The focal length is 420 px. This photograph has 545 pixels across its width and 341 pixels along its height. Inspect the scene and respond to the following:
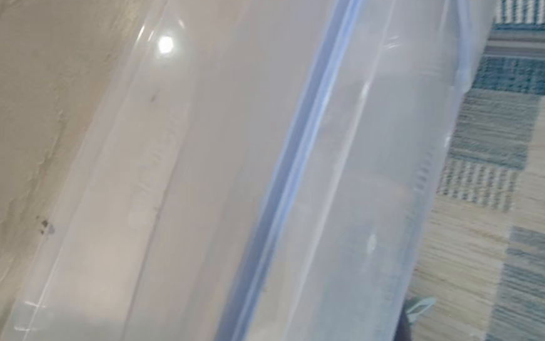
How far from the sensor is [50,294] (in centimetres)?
14.4

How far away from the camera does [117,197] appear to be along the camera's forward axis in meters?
0.16

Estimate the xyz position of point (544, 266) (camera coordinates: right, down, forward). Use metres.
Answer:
(0.373, 0.123, 0.731)

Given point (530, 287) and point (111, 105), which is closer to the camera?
point (111, 105)

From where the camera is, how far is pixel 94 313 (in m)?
0.17

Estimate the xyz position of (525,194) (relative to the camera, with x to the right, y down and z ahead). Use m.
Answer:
(0.372, 0.027, 0.765)

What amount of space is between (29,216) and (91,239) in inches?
1.17

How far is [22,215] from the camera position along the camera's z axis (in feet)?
0.42

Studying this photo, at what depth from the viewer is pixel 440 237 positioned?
0.78 meters

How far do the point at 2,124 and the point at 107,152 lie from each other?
0.142 ft

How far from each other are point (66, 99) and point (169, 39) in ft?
0.18

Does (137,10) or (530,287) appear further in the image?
(530,287)

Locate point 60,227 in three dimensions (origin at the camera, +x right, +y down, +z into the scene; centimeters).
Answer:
(-7.7, 2.0, 14.2)

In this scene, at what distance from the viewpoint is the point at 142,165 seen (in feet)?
0.56

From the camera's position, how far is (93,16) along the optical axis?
5.29 inches

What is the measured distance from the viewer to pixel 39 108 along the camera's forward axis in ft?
0.41

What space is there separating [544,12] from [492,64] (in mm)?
102

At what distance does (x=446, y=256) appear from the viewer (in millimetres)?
773

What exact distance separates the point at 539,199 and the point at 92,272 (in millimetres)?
753

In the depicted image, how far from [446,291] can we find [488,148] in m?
0.23
